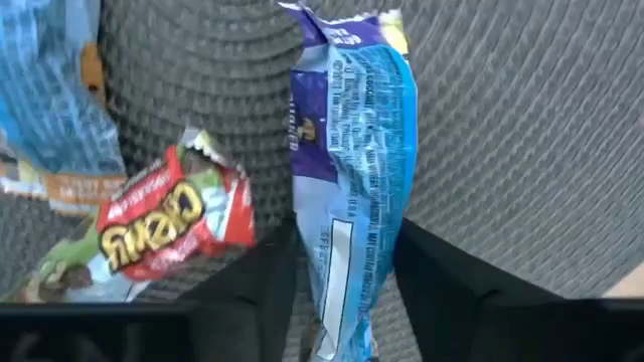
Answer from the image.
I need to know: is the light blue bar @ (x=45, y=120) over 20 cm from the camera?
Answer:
No
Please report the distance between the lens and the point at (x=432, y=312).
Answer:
8.2 cm
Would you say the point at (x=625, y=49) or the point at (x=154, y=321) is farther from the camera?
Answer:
The point at (x=625, y=49)
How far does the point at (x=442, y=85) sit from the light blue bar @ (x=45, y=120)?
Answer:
11.0 cm
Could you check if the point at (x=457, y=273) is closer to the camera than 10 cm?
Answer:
Yes
